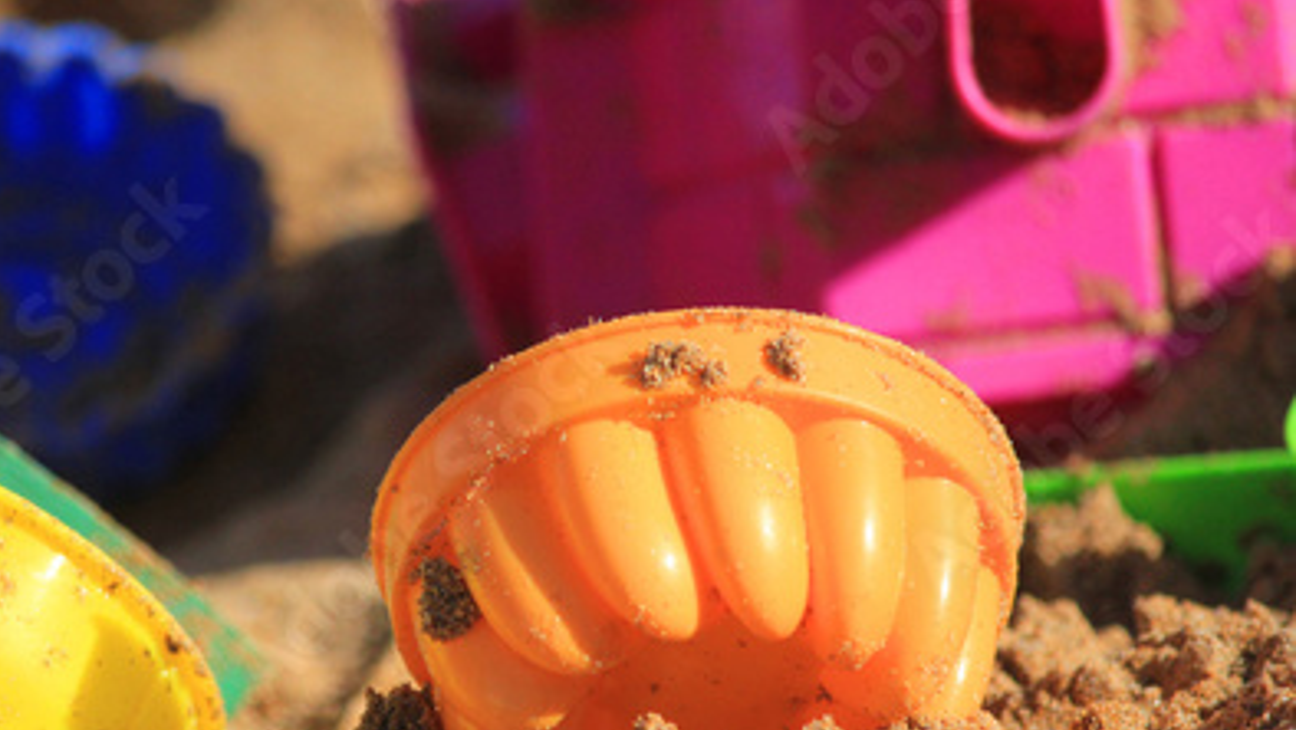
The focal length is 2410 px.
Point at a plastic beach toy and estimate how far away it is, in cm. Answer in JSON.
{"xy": [695, 540], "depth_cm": 30.9}
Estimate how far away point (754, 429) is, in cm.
31.1
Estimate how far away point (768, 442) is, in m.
0.311
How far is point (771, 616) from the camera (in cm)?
30.6
